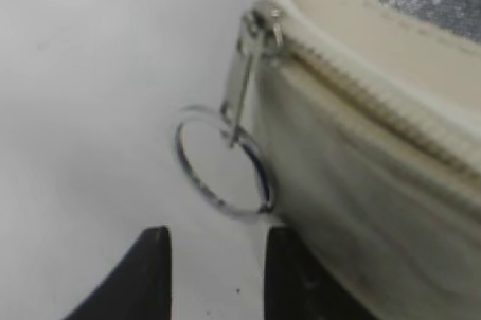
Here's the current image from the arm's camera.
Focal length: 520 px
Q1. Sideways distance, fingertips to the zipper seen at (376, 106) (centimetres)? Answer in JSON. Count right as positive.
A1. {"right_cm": 2.4}

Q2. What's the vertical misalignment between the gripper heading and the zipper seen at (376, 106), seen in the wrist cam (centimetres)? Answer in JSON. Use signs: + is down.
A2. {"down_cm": -4.8}

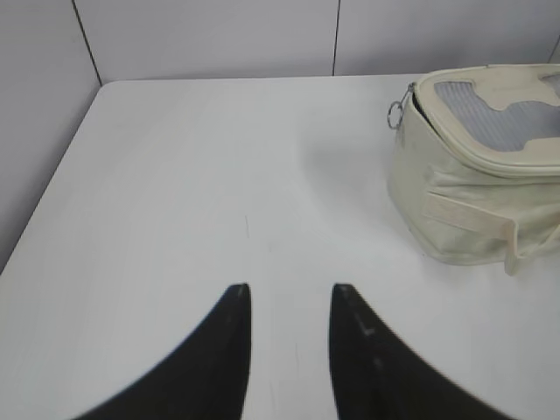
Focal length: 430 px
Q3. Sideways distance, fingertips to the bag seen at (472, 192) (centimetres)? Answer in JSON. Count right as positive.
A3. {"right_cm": 17.0}

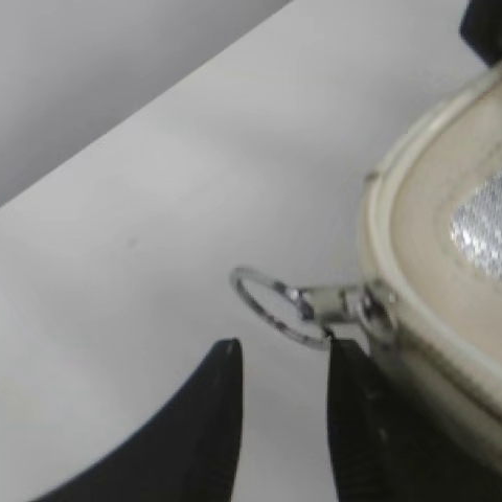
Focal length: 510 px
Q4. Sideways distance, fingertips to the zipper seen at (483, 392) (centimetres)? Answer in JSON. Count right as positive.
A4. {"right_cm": 3.1}

